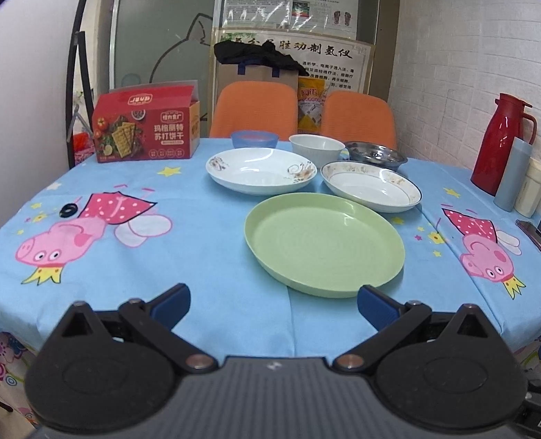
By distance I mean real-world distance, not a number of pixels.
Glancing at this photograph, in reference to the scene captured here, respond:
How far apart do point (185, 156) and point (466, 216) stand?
22.37 inches

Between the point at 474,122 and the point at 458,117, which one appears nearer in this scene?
the point at 474,122

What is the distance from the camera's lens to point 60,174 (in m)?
0.591

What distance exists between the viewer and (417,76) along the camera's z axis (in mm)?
998

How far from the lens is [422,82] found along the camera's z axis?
0.966 metres

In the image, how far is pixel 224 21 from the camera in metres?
1.144

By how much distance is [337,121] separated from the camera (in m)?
1.024

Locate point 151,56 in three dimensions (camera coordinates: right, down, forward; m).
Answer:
(-0.756, -1.032, 1.252)

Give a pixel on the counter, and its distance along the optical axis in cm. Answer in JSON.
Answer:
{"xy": [213, 257], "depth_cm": 25.3}

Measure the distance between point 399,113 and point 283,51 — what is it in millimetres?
749

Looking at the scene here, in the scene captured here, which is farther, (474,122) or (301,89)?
(301,89)

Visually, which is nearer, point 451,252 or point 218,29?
point 451,252

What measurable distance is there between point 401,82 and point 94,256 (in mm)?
1546

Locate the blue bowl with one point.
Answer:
[254,138]

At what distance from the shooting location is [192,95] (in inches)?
18.02

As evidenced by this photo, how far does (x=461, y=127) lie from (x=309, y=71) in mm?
915

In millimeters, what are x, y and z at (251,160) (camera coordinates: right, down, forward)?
(-36, -109, 469)

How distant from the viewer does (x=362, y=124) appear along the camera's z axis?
103.0 centimetres

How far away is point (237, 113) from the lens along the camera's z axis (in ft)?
3.269
